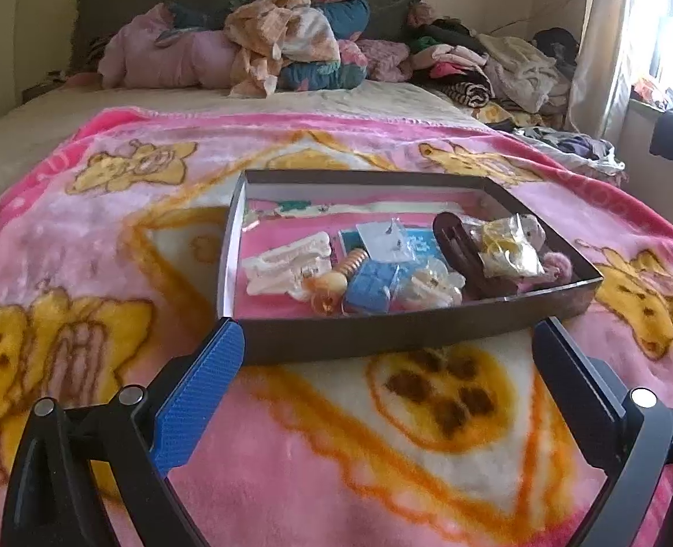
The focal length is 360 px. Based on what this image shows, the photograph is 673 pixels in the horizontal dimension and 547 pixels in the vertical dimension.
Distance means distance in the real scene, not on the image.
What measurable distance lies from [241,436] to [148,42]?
1.52 metres

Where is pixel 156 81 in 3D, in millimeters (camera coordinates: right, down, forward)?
(-711, -681, 1079)

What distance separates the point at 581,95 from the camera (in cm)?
135.9

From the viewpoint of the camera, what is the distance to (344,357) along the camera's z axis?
22.2cm

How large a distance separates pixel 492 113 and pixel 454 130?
3.151ft

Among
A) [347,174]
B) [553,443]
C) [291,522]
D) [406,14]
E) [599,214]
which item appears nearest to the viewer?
[291,522]

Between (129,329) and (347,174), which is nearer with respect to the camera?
(129,329)

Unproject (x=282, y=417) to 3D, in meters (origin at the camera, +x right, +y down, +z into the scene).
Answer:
(-0.032, 0.081, 0.187)

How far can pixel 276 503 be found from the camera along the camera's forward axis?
0.484 feet

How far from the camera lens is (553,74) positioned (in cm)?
141.2

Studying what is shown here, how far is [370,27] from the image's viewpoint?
1643 mm

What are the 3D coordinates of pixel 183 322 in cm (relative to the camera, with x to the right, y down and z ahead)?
(-10.8, 3.7, 23.4)

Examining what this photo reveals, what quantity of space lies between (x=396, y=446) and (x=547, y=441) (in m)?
0.10

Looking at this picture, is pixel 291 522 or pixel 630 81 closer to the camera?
pixel 291 522

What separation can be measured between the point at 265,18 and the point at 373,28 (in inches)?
38.53

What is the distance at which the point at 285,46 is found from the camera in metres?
1.01

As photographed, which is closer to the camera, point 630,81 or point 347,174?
point 347,174

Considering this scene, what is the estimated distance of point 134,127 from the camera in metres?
0.58

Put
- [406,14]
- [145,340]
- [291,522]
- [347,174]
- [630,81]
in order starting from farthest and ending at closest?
[406,14] → [630,81] → [347,174] → [145,340] → [291,522]

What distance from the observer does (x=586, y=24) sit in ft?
3.85

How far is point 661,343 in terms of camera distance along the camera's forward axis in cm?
21.8

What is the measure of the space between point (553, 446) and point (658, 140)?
182.0cm

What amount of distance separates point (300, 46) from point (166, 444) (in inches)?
49.03
